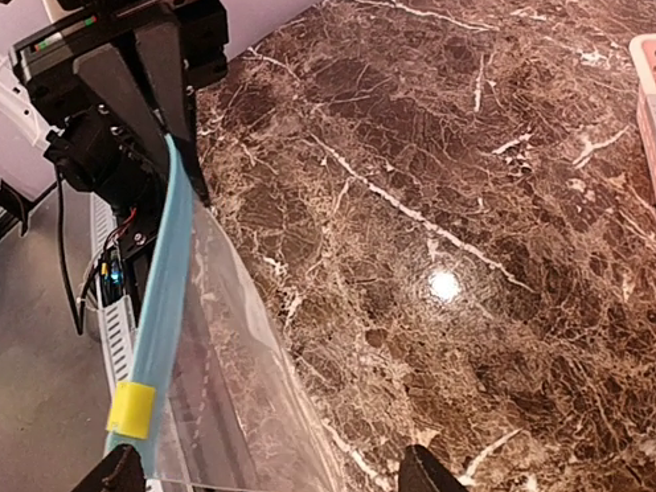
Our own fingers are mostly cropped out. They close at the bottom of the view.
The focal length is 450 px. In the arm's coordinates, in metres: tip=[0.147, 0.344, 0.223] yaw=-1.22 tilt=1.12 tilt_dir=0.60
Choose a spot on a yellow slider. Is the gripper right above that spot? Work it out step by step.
Yellow slider: at (132, 410)
Where the gripper would land: (425, 491)
Offset right in the image ≈ -0.035 m
Offset up in the image ≈ 0.015 m
Image right, in the arm's axes = (cos(yaw), sin(yaw)) = (cos(-1.22), sin(-1.22)) = (0.344, -0.939)
Image up, in the arm's axes = (-sin(yaw), cos(yaw)) = (0.939, 0.344)
Move = offset right · image right + offset up · image up = -0.035 · (0.344, -0.939) + 0.015 · (0.939, 0.344) = (0.002, 0.038) m
Target = tip + move = (0.147, 0.344) + (0.002, 0.038) = (0.149, 0.382) m
Length of the move = √(0.002² + 0.038²) = 0.038 m
Lined up (within 0.02 m)? 0.038 ≥ 0.02, so no
